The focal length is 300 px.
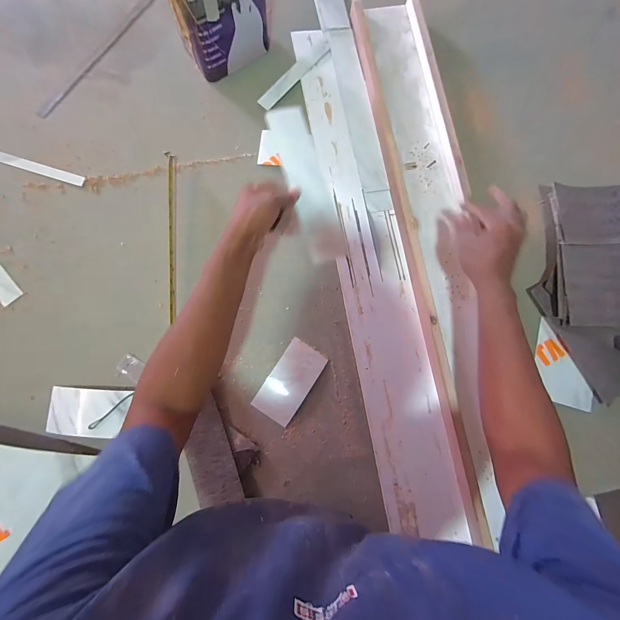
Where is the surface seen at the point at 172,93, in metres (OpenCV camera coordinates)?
(-0.299, -0.469, 0.631)

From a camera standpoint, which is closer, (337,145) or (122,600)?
(122,600)

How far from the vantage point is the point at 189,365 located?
0.361 metres

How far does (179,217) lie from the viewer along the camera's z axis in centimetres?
59.1

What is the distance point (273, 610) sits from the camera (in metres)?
0.213

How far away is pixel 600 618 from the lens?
0.653 feet

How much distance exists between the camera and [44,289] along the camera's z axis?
0.592 metres

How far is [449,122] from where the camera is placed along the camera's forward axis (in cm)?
62.8

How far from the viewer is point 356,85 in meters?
0.662

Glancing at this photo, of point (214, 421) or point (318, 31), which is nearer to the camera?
point (214, 421)

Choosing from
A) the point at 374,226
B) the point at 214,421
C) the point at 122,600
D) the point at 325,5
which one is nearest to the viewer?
the point at 122,600

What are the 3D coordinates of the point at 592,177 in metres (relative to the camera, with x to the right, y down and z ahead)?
(0.621, -0.292, 0.661)

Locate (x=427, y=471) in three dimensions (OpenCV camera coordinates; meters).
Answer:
(0.220, 0.304, 0.572)

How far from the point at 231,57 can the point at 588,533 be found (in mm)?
923

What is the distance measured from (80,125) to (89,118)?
0.99 inches

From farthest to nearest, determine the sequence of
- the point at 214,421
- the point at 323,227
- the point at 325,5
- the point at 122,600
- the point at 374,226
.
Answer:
the point at 325,5 → the point at 374,226 → the point at 214,421 → the point at 323,227 → the point at 122,600

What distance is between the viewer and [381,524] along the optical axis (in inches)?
21.84

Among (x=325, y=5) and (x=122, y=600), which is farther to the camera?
(x=325, y=5)

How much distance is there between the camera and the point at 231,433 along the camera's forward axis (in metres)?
0.558

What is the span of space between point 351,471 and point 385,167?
0.614 m

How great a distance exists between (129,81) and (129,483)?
785 mm

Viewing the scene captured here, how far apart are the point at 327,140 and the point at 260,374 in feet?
1.676

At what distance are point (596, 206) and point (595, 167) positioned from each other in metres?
0.095
